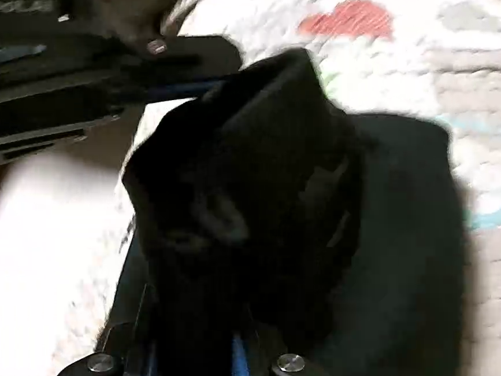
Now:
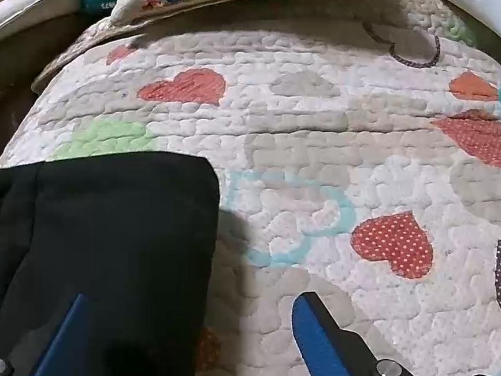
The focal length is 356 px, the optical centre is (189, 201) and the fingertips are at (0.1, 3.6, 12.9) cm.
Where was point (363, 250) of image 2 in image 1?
out of view
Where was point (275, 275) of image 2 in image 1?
[485, 238]
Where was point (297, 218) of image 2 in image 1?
[498, 173]
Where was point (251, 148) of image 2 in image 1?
[438, 90]
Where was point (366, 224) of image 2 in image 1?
out of view
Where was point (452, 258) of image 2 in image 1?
out of view
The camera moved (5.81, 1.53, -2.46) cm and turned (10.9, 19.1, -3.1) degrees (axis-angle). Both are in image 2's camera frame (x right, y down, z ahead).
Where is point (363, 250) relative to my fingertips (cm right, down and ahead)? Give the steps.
Same point in image 1: out of view, so can't triangulate
Depth by eye ≈ 22.0 cm
Right of the camera ≈ 11.9 cm
Down from the camera ≈ 3.4 cm
From the fingertips = (right, down, depth) - fingertips = (11.9, 3.4, 22.0) - (0.1, 3.6, 12.9) = (11.8, -0.2, 9.1) cm
Between the fingers? no
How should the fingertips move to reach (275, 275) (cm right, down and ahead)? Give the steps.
Same point in image 1: (485, 238)
Lens distortion: too large to triangulate
Depth by eye ≈ 21.8 cm
Right of the camera ≈ 5.4 cm
Down from the camera ≈ 4.7 cm
From the fingertips = (right, down, depth) - fingertips = (5.4, 4.7, 21.8) - (0.1, 3.6, 12.9) = (5.3, 1.1, 8.9) cm
Between the fingers? no
